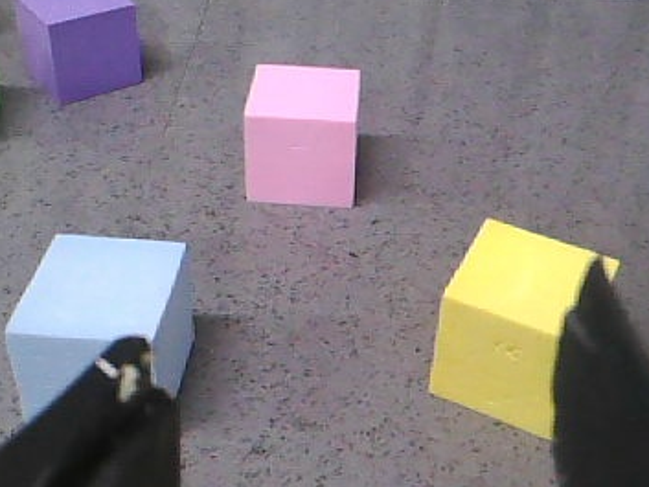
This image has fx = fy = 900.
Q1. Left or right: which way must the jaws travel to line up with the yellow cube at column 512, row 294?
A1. right

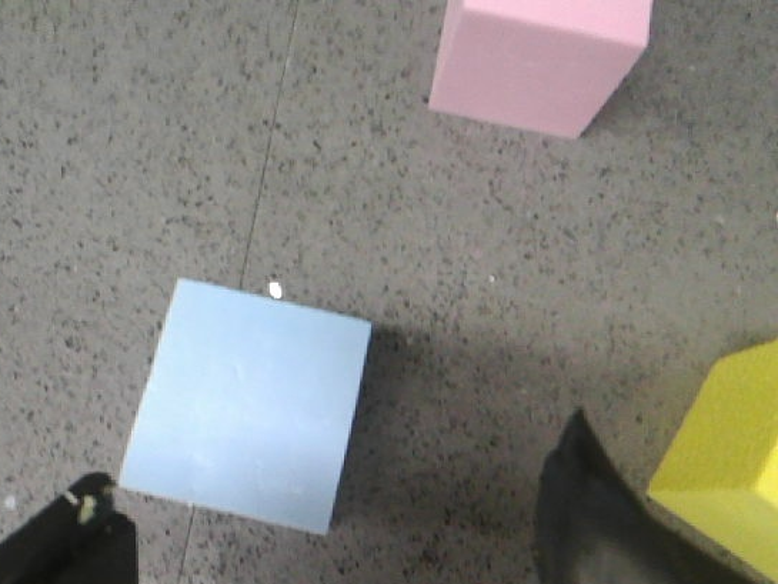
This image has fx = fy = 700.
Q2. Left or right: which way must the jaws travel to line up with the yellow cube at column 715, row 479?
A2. right

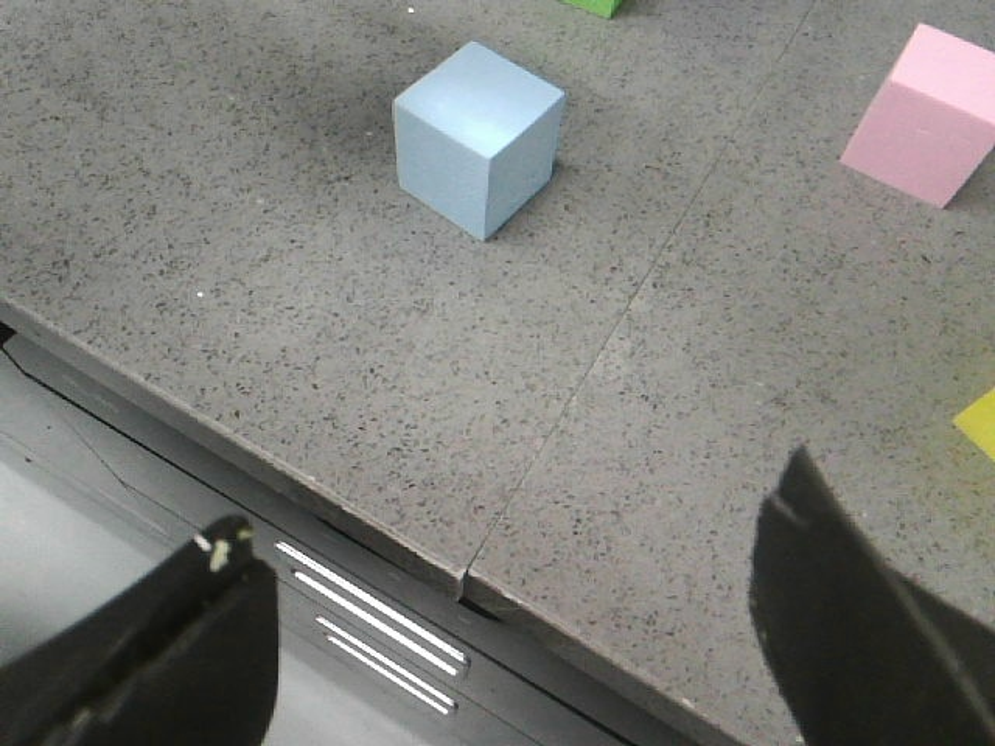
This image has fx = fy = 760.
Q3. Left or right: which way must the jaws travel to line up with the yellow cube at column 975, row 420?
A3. right

